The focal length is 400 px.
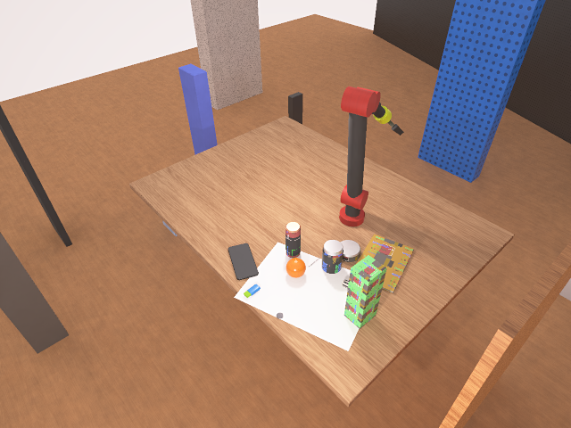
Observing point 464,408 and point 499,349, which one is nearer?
point 499,349

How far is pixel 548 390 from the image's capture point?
1865 mm

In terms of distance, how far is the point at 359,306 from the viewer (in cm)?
114.8

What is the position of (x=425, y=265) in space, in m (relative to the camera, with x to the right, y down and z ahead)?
(0.490, 0.180, 1.398)

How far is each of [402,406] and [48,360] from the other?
5.743 ft

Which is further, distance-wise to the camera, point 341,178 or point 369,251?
point 341,178

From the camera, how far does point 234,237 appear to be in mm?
1515

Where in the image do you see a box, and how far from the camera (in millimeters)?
(364, 291), 1095 millimeters

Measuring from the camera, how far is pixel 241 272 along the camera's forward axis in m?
1.372

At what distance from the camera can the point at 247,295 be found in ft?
4.241

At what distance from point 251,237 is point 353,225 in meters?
0.398

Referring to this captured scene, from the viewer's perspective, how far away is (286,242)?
1390mm

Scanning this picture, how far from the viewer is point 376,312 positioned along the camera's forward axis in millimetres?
1228

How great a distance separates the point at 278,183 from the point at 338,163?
0.317 meters

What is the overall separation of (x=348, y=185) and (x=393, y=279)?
0.365 meters

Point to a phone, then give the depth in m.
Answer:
(243, 261), 1.409 m

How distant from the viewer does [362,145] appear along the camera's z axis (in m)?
1.292

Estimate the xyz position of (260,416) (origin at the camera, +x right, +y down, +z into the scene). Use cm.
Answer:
(-11.1, 91.5, 179.5)

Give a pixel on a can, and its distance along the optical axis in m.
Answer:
(293, 240), 1.365 m
